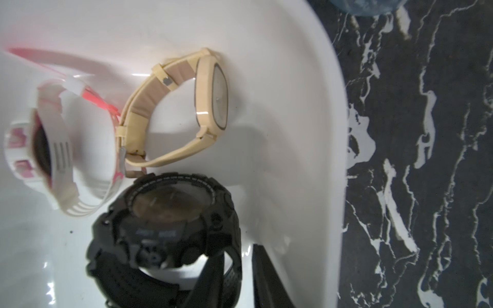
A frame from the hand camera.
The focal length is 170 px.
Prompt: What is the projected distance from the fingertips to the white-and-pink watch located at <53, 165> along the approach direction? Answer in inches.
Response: ~0.6 in

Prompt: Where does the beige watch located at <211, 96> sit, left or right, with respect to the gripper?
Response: Left

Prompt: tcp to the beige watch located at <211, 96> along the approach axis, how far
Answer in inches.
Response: ~0.8 in

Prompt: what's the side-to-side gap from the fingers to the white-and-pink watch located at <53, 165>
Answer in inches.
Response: 4.1 in to the left

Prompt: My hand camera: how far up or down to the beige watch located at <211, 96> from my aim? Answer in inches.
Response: 3.0 in up

